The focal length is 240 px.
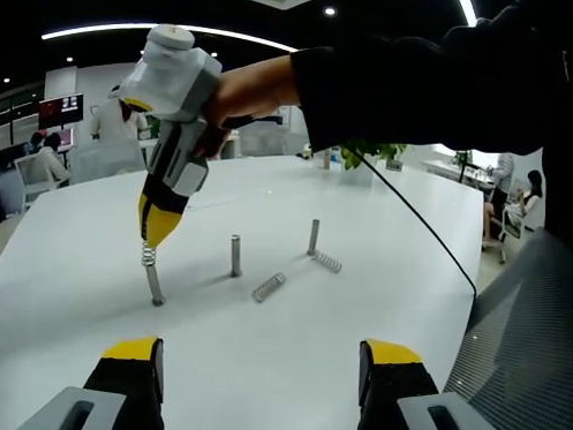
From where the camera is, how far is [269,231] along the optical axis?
1.529ft

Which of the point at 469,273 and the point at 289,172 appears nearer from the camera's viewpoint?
the point at 469,273

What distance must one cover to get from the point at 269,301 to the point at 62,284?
0.307 m

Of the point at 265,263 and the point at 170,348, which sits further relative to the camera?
the point at 265,263

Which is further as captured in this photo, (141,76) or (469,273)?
(469,273)

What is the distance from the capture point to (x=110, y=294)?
242 mm

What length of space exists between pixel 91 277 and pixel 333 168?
1130 millimetres

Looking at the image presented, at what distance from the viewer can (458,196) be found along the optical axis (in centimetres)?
103.0

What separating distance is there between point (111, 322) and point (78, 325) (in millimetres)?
45

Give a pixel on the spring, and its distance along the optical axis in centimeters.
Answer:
[149,253], 22.1 centimeters

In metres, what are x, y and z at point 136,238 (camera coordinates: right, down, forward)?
(-0.275, 0.039, 0.388)

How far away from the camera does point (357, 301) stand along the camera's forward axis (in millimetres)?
288

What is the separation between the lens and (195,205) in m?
0.568

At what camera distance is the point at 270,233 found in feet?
1.502

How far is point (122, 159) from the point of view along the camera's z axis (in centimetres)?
109.2

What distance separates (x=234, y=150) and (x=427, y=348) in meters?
3.268

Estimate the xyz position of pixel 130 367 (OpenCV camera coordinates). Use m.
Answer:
(-0.058, 0.057, 0.065)

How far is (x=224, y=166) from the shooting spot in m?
1.071
